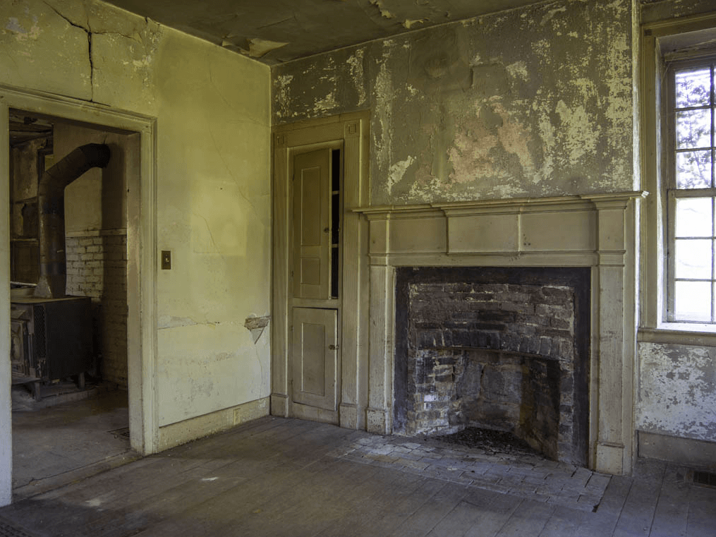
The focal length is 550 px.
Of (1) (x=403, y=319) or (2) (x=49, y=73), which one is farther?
(1) (x=403, y=319)

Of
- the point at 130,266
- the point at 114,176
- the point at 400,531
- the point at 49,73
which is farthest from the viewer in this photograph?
the point at 114,176

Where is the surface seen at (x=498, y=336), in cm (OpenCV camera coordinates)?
(103, 50, 406)

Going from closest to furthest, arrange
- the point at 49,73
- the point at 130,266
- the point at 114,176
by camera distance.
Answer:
1. the point at 49,73
2. the point at 130,266
3. the point at 114,176

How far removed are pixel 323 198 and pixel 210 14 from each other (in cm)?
168

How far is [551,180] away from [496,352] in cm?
139

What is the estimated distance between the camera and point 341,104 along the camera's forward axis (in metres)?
4.65

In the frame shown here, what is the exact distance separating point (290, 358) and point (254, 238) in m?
1.13

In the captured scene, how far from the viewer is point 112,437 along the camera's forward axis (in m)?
4.26

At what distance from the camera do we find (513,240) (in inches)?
154

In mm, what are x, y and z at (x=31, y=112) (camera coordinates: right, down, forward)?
(-2032, -970, 3337)

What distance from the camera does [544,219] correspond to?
3.82 m

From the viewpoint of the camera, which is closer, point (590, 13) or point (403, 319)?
point (590, 13)

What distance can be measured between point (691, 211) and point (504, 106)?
1507mm

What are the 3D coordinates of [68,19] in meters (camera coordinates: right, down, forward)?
(-1.87, -1.61, 3.46)

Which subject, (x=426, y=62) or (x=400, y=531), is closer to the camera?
(x=400, y=531)

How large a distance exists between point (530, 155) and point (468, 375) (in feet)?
5.96

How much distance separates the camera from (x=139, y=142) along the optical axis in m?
3.95

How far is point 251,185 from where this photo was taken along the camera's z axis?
4813mm

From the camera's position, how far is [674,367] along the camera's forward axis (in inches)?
147

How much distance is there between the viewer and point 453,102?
4147 millimetres

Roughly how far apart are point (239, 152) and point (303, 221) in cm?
81

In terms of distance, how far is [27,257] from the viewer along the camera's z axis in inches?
316
